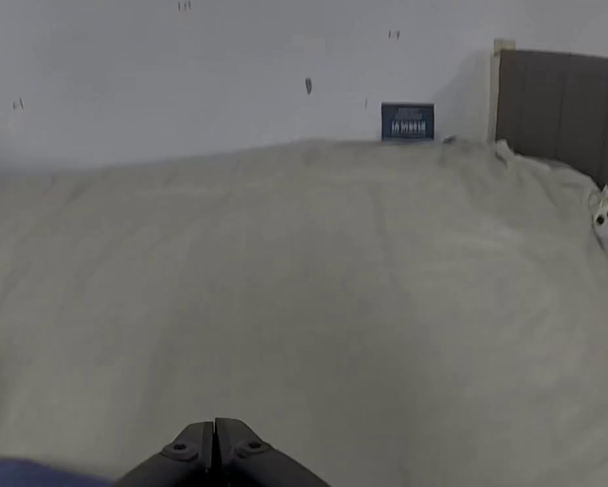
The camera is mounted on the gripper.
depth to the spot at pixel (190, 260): 46.8 cm
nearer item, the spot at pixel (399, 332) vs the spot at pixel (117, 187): the spot at pixel (399, 332)
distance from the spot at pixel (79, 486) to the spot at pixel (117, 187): 72.4 cm
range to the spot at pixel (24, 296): 38.2 cm
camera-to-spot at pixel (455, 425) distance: 25.7 cm
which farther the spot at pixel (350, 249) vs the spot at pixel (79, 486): the spot at pixel (350, 249)
